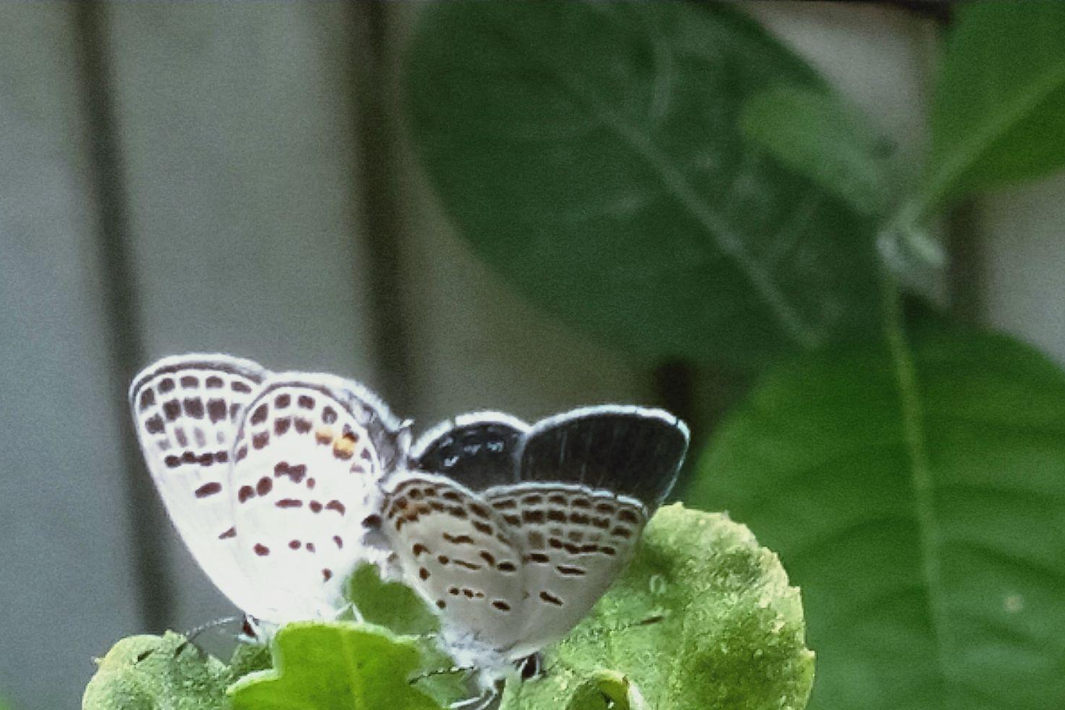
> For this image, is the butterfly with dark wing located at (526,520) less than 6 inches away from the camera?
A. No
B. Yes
B
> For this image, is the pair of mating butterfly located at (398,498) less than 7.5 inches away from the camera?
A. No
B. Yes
B
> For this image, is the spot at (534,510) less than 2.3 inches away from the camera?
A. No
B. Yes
A
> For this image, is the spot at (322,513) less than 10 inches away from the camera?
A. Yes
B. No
A
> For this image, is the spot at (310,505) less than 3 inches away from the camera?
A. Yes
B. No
B
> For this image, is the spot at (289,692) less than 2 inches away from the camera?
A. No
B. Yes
A
